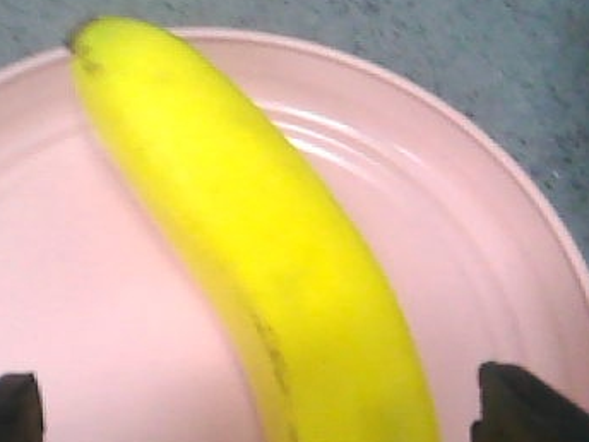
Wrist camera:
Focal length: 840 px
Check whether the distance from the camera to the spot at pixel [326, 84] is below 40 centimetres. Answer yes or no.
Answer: Yes
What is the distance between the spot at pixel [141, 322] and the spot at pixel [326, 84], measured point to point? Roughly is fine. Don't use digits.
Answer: Nine centimetres
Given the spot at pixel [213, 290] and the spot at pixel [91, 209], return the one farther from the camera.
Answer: The spot at pixel [91, 209]
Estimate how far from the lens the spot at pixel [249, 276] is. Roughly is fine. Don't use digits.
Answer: Nineteen centimetres
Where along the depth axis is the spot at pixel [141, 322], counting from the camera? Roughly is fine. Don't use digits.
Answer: Twenty-two centimetres
